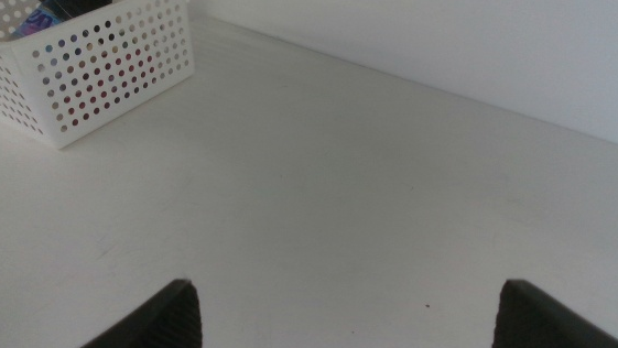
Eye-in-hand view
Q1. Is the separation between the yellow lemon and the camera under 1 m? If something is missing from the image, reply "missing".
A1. missing

Q2. What is the distance between the camera and the dustbin? If something is missing from the image, reply "missing".
A2. 0.61 m

Q3. The spot at (x=208, y=182) is how far from the camera?
A3. 0.56 m

Q4. distance the spot at (x=484, y=149) and the spot at (x=506, y=76)
A4. 0.12 m

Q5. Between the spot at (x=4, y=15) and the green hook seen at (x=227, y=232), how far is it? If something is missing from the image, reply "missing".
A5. missing

